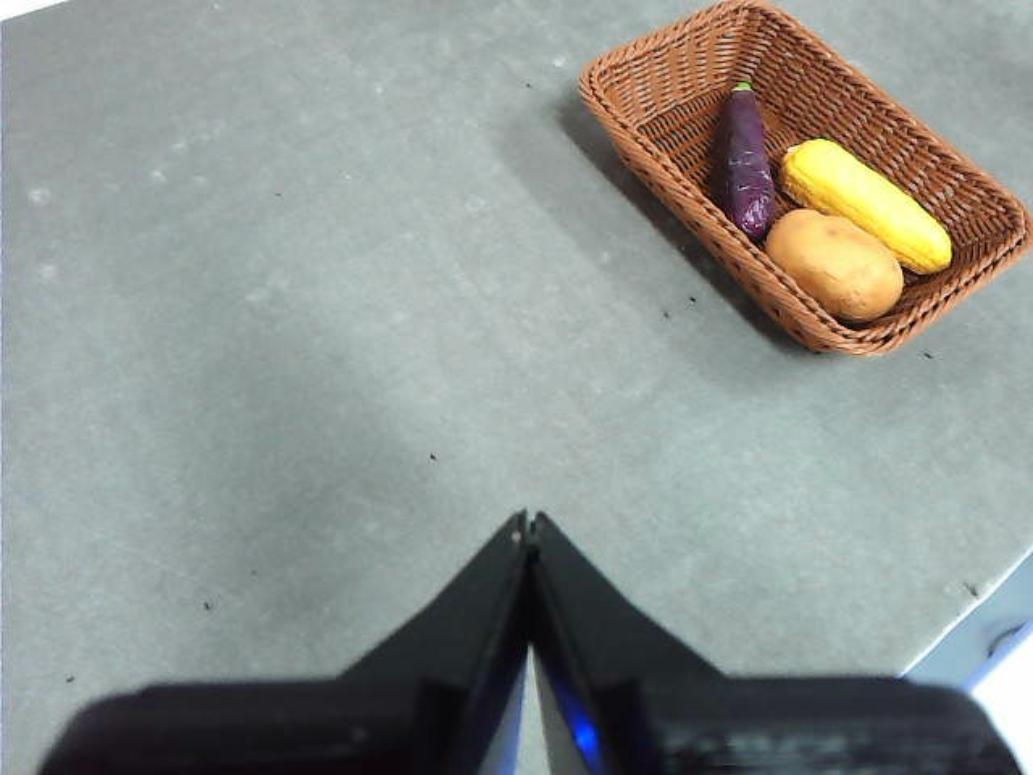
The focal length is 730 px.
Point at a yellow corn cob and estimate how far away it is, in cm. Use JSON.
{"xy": [823, 176], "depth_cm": 51.3}
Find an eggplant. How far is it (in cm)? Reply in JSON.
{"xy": [744, 168], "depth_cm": 51.7}
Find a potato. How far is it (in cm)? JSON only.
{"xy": [833, 259], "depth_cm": 46.4}
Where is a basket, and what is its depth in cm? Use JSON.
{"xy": [657, 89], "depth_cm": 57.7}
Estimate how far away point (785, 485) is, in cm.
45.9
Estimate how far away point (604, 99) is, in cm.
51.9
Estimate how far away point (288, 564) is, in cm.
41.6
